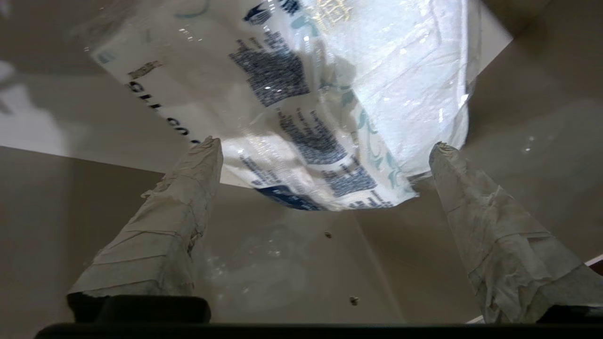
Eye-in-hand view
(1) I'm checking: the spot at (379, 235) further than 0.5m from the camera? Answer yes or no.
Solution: No.
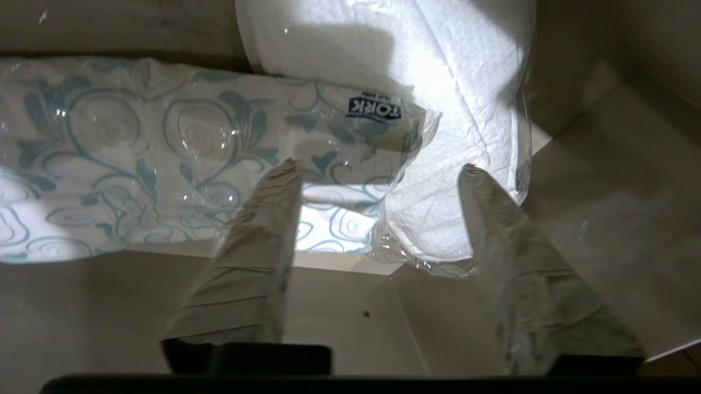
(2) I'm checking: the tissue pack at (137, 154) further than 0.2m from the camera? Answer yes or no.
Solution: No.
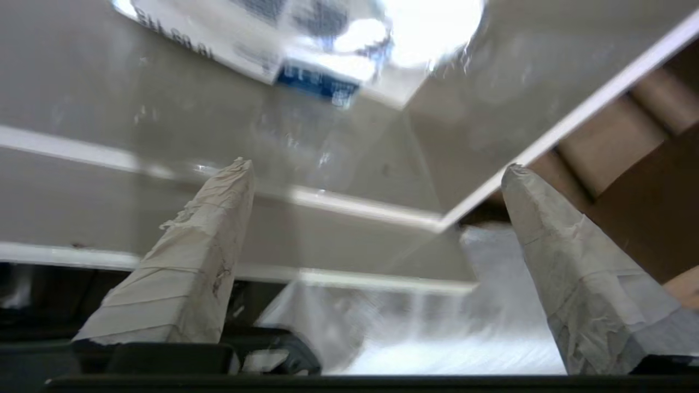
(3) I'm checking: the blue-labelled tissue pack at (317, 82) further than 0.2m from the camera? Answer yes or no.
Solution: Yes.
